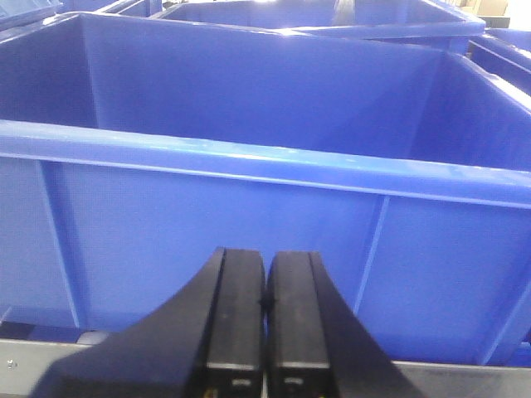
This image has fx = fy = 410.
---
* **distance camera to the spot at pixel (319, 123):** 55cm
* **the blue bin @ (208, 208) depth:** 24cm
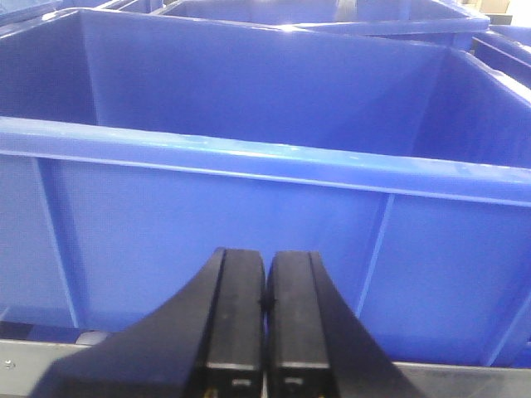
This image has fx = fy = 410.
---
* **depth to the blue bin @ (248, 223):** 25cm
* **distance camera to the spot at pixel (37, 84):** 45cm
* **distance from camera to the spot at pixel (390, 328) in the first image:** 30cm
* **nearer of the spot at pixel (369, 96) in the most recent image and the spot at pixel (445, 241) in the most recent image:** the spot at pixel (445, 241) in the most recent image
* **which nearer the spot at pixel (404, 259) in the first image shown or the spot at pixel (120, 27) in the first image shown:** the spot at pixel (404, 259) in the first image shown
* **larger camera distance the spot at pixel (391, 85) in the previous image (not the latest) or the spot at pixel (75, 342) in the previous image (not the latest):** the spot at pixel (391, 85) in the previous image (not the latest)
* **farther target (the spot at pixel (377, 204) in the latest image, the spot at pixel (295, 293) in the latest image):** the spot at pixel (377, 204) in the latest image
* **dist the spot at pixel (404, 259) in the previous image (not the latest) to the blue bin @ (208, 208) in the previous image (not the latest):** 13cm
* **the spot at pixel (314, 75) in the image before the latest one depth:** 52cm
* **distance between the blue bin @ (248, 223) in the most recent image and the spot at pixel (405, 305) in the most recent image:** 12cm
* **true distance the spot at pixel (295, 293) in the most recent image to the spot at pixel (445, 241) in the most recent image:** 19cm
